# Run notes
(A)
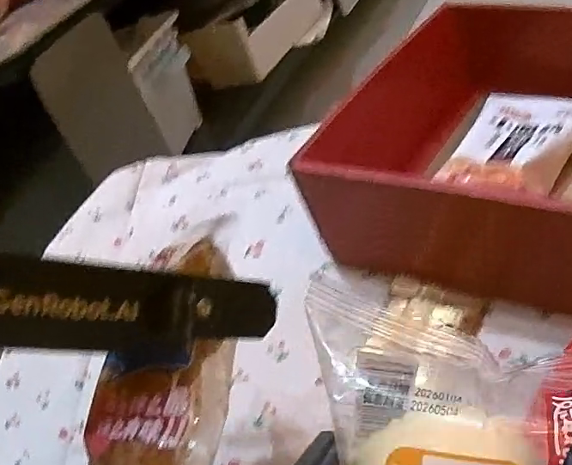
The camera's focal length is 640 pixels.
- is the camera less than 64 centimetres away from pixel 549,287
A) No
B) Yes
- B
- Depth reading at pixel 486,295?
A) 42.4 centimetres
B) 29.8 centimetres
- B
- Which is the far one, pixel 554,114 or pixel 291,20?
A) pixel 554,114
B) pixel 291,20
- B
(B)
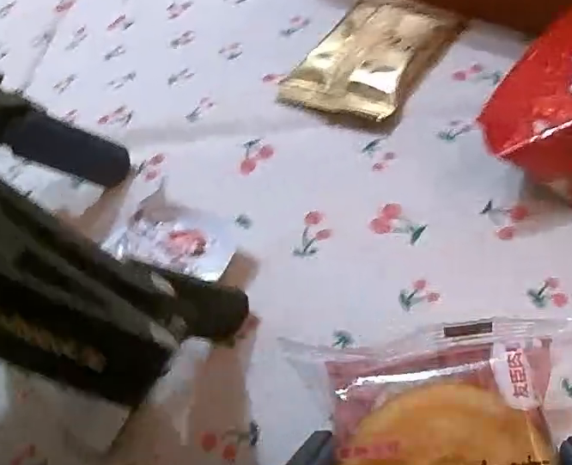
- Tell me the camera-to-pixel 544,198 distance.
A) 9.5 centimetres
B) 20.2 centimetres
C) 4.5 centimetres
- B
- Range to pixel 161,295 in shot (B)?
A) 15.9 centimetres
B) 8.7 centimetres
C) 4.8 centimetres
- A
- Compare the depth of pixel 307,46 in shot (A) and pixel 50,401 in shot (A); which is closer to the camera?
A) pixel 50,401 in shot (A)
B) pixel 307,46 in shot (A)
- A
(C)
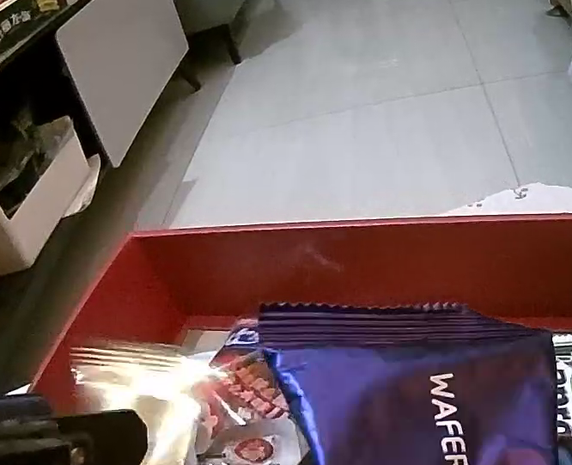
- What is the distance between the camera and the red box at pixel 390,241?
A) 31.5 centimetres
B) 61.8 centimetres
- A
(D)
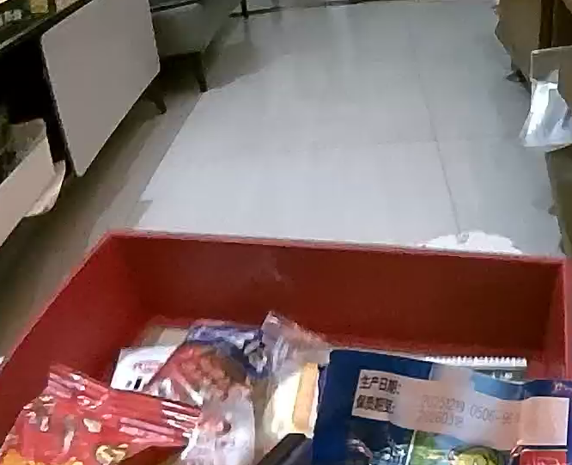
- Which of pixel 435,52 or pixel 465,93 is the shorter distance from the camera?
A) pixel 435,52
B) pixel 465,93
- B
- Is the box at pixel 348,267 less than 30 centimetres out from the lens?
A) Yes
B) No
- B
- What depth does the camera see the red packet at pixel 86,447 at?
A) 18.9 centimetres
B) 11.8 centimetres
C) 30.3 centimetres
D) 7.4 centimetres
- A
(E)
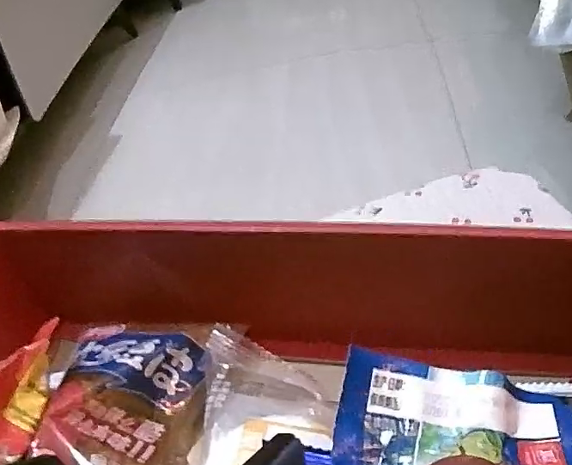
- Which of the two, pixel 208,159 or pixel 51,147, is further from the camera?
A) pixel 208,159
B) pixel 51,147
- B
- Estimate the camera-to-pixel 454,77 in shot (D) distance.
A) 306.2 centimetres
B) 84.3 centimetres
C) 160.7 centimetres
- C
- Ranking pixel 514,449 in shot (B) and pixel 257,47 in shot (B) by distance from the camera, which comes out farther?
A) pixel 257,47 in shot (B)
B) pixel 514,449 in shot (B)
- A
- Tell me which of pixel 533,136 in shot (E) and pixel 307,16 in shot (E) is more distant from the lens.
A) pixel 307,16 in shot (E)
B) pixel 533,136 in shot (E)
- A
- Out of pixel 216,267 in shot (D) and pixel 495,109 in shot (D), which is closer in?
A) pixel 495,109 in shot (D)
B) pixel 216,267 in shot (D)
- B
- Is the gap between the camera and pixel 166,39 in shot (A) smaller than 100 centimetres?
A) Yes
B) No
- A
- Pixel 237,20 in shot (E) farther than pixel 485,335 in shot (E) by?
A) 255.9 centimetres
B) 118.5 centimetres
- B
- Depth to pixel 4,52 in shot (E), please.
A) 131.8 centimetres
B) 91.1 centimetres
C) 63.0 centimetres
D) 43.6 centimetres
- B
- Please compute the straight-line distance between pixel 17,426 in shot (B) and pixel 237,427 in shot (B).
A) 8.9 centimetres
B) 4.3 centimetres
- A
